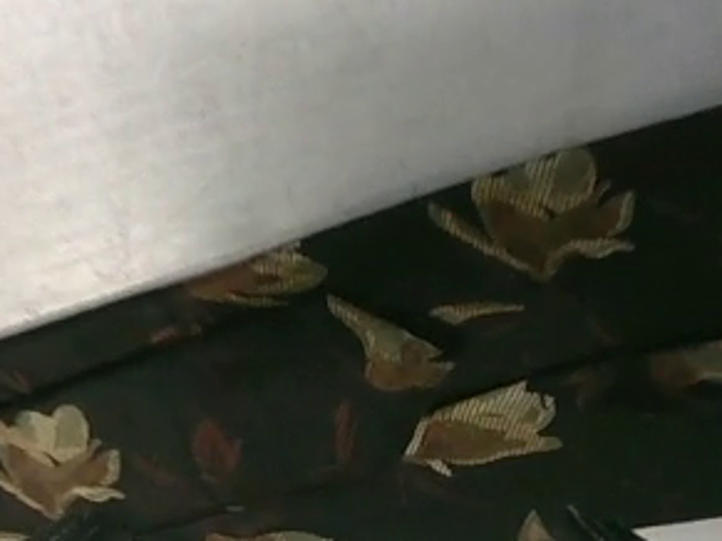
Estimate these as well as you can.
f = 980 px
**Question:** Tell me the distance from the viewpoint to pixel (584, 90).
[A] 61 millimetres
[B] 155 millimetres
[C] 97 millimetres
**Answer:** [B] 155 millimetres

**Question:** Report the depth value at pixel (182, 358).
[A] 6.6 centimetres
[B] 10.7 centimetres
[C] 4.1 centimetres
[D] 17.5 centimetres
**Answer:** [D] 17.5 centimetres

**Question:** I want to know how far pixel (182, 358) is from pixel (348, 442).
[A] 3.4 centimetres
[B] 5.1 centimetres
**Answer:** [A] 3.4 centimetres

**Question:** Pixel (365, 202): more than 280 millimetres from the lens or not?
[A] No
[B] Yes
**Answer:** [A] No

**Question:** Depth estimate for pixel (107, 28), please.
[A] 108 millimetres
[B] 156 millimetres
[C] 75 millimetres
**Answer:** [B] 156 millimetres

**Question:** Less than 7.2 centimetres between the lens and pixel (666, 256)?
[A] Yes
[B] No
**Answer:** [B] No

